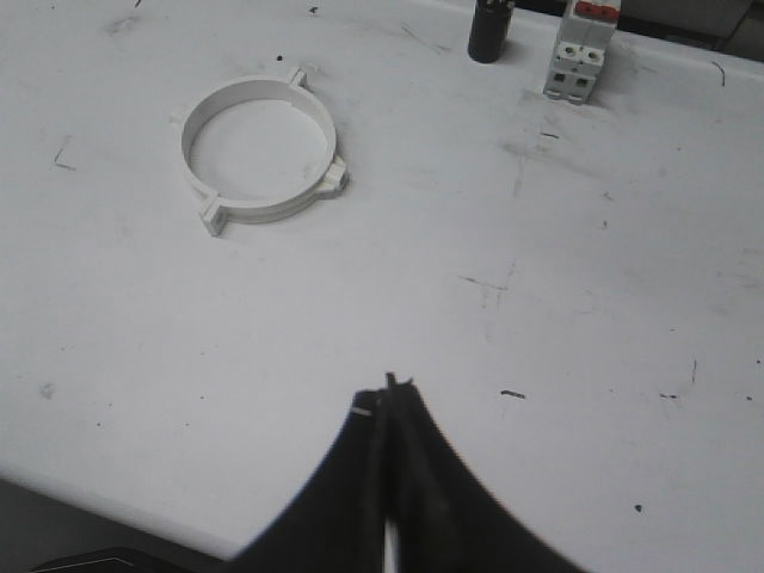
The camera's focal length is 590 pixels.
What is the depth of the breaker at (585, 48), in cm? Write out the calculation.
Real span ≈ 3.7 cm
Edge pixels: (556, 39), (604, 55)
Apparent span = √((604 - 556)² + (55 - 39)²) = 51 px
Depth = focal length · real span / apparent span = 590 · 3.7 / 51 = 42.8 cm
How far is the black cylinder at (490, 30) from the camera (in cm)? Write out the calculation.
Real span ≈ 2.9 cm
Edge pixels: (471, 27), (506, 34)
Apparent span = √((506 - 471)² + (34 - 27)²) = 36 px
Depth = focal length · real span / apparent span = 590 · 2.9 / 36 = 47.5 cm
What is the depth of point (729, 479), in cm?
35.2
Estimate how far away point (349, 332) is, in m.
0.391
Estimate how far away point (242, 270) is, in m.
0.410
